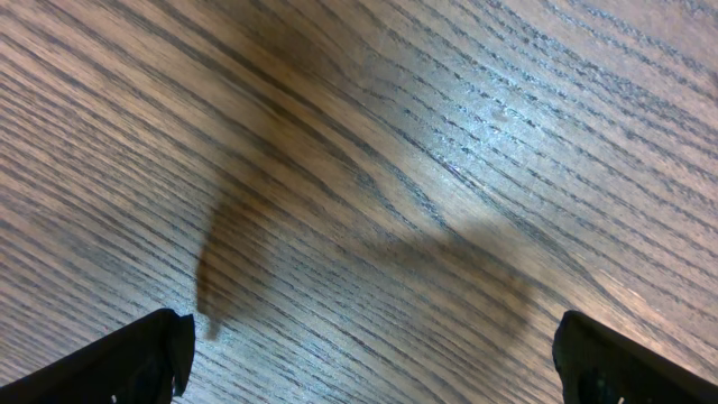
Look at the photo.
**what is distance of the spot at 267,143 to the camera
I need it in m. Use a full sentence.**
Along the camera's viewing axis, the spot at 267,143 is 0.092 metres out.

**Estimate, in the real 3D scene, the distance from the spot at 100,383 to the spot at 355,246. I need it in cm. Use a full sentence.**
The vector from the spot at 100,383 to the spot at 355,246 has a length of 6.0 centimetres.

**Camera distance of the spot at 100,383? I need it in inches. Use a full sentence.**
Seen from the camera, the spot at 100,383 lies at a depth of 2.6 inches.

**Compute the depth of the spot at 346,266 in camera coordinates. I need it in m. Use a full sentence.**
The camera is separated from the spot at 346,266 by 0.100 metres.

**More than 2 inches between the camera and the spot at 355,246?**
yes

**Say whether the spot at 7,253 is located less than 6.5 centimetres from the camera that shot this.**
no

